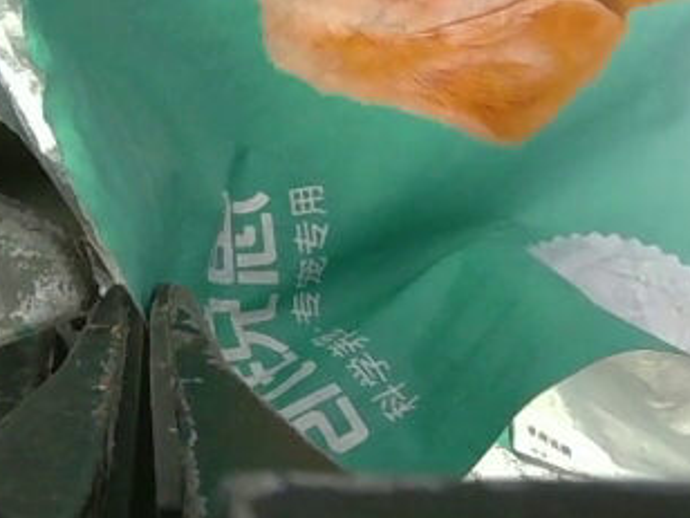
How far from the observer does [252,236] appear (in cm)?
17.6

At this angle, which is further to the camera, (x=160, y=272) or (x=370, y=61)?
(x=370, y=61)

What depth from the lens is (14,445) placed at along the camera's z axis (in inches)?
3.24

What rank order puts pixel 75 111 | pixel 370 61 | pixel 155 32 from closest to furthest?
pixel 75 111 < pixel 155 32 < pixel 370 61

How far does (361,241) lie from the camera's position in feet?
0.624

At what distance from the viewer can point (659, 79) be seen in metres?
0.227

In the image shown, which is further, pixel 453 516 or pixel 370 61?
pixel 370 61

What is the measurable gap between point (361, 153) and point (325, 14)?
0.094 ft

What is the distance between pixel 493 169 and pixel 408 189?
0.022m

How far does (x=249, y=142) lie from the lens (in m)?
0.180

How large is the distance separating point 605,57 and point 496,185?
0.040m

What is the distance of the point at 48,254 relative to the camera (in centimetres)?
12.8

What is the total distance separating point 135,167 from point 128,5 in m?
0.034

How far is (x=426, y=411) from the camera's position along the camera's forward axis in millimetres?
178

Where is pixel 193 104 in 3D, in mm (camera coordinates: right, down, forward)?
(-28, -28, 174)

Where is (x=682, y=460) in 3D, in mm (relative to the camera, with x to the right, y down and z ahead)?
(75, 45, 243)

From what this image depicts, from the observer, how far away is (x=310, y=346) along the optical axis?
176 millimetres

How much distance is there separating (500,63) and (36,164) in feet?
0.327

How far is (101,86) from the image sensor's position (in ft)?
0.507

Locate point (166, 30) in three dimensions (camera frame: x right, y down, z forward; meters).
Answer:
(-0.033, -0.042, 0.173)

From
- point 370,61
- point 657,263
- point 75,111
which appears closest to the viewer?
point 75,111

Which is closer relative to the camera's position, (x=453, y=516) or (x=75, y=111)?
(x=453, y=516)
